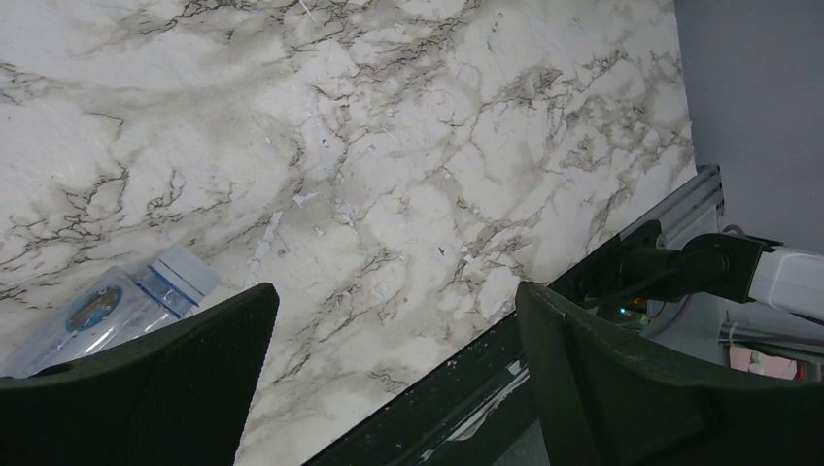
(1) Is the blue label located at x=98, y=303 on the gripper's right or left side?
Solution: left
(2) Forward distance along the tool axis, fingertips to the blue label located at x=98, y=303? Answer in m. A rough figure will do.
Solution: 0.03 meters
